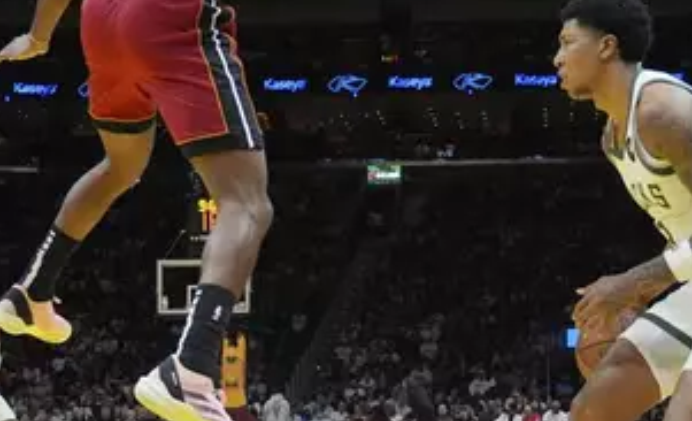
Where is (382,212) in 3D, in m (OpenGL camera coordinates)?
(0.95, -0.06, -35.21)

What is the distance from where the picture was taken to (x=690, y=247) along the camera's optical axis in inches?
148

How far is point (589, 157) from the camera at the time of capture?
34419 mm

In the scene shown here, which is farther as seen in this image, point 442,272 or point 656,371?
point 442,272

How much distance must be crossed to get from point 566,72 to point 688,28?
31243mm

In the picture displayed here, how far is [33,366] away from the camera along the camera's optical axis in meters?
28.2

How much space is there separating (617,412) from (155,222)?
2974cm

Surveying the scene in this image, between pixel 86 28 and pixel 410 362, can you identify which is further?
pixel 410 362

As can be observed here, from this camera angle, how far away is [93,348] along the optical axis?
1115 inches

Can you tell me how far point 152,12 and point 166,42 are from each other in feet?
0.28

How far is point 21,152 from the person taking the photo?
34.7 m

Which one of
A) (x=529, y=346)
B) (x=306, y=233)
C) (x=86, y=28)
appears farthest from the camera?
(x=306, y=233)

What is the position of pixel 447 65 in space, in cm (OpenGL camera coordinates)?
(261, 374, -3511)

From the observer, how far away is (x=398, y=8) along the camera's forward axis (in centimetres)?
3598

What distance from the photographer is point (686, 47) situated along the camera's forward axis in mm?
33788

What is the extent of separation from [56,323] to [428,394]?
21072 mm

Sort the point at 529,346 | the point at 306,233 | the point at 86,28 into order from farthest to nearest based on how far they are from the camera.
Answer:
the point at 306,233, the point at 529,346, the point at 86,28

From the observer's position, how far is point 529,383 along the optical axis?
2752 centimetres

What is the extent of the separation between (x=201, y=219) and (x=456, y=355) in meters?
10.9

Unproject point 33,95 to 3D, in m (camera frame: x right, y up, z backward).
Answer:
(-7.80, 2.89, -35.22)

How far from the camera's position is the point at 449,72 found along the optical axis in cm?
3498

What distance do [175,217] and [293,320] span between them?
444 cm

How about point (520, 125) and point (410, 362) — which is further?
point (520, 125)
